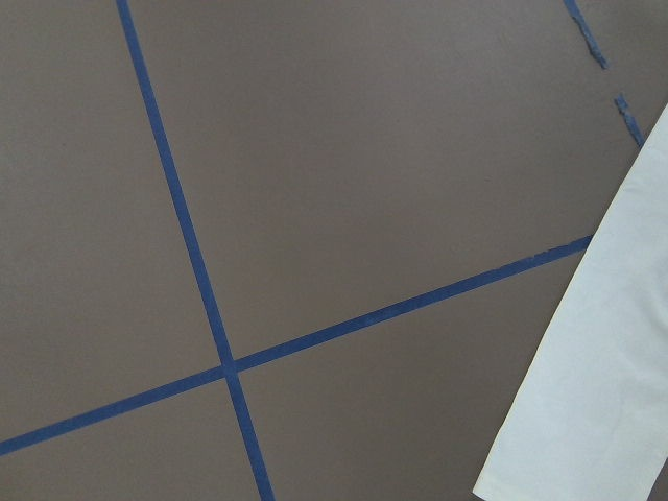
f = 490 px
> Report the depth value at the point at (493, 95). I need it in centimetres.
43.8 cm
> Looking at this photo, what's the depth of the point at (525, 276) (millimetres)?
406 mm
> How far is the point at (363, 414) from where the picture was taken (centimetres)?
38.3 cm
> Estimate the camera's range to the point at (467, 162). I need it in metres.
0.426 m
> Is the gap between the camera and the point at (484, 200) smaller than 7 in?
no
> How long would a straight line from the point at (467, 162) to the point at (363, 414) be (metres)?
0.231 m
